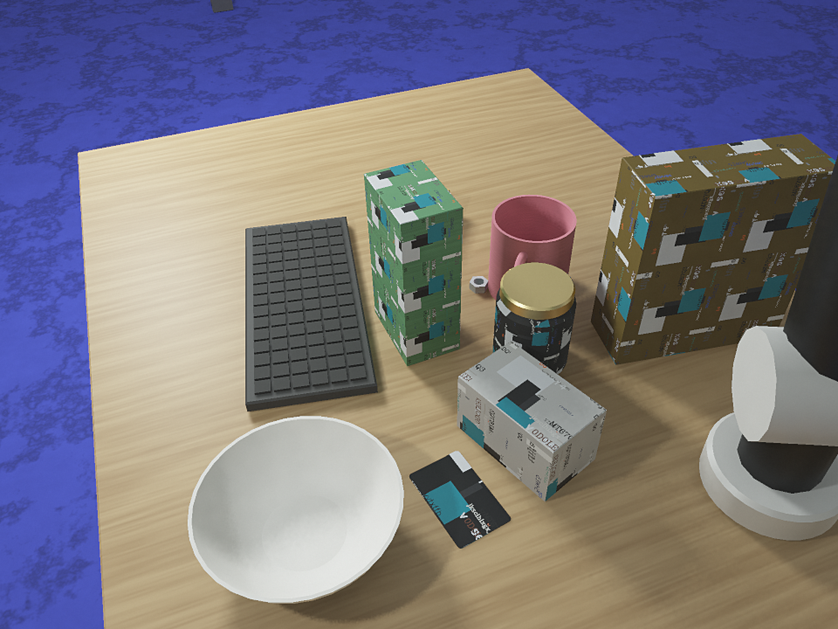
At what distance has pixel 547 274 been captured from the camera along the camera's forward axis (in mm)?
701

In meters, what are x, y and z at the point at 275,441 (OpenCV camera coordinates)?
(-0.127, 0.113, 0.637)

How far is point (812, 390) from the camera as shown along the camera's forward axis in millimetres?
512

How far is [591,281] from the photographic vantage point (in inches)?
33.42

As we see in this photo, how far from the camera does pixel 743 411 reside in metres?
0.574

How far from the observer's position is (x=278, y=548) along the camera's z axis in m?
0.597

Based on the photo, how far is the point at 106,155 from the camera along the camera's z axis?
3.586ft

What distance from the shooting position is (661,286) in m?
0.683

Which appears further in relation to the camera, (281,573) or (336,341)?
(336,341)

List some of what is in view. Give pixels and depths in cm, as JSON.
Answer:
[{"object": "keyboard", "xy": [304, 316], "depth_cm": 79.3}]

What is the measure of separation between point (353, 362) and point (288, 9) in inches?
123.34

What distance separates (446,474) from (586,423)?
136 mm

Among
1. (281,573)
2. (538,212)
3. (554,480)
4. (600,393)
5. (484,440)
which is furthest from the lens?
(538,212)

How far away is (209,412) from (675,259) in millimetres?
470

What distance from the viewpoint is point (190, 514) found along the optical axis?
0.567 m

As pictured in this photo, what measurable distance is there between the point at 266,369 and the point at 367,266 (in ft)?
0.690

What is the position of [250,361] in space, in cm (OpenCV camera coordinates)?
(-17.5, 4.8, 74.4)

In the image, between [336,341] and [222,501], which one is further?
[336,341]
